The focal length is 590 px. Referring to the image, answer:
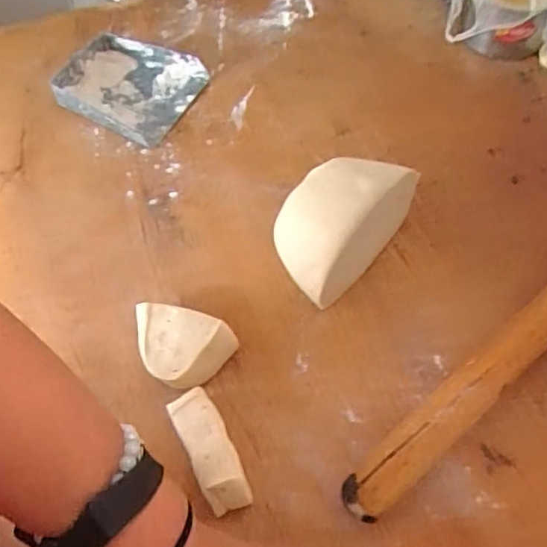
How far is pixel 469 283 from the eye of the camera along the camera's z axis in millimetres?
577

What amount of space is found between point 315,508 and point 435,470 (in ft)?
0.33

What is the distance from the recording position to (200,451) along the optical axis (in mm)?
463

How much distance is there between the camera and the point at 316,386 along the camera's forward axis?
0.52 metres

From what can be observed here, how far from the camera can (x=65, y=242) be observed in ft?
2.06

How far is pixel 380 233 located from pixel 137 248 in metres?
0.25

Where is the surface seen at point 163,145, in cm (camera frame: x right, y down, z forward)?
(-12.9, -15.1, 69.8)

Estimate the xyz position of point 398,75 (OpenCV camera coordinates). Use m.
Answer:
(0.155, -0.246, 0.734)

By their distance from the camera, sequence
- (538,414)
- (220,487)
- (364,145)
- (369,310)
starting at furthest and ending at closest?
(364,145) > (369,310) > (538,414) > (220,487)

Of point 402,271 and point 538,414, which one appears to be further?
point 402,271

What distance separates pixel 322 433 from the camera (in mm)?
496

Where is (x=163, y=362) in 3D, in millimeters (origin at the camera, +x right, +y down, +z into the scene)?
(-96, 78, 516)

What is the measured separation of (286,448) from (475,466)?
0.508 ft

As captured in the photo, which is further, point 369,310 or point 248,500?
point 369,310

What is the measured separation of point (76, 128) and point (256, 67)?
24.3 cm

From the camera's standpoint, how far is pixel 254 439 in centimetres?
50.2

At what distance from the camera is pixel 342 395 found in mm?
515

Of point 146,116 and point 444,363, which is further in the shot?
point 146,116

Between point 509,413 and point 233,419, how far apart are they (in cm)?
23.4

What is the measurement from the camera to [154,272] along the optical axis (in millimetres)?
597

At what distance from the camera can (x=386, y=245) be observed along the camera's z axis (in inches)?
23.50

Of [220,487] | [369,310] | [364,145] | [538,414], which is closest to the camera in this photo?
[220,487]

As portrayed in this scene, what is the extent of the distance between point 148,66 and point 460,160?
1.368 feet
